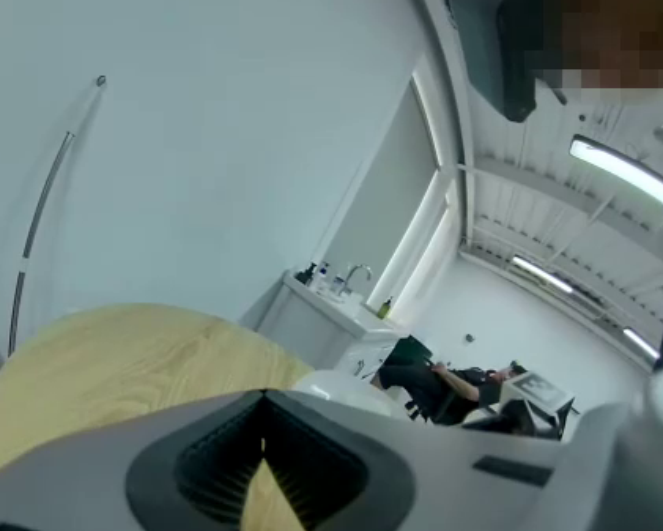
Input: Hey, which is nearer the camera, the spot at (311, 341) or the spot at (329, 257)?
Output: I'd say the spot at (311, 341).
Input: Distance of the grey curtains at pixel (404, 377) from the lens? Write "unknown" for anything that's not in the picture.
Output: unknown
Input: Give a pixel on any table, and its distance along the optical axis in cm. Write "unknown" for anything that's not in the picture.
Output: (109, 380), 18.5cm
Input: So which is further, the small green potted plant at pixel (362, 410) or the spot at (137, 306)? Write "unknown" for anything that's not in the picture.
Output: unknown
Input: At what distance from the camera does the spot at (88, 106) appear?
Output: It's about 32.0cm away.
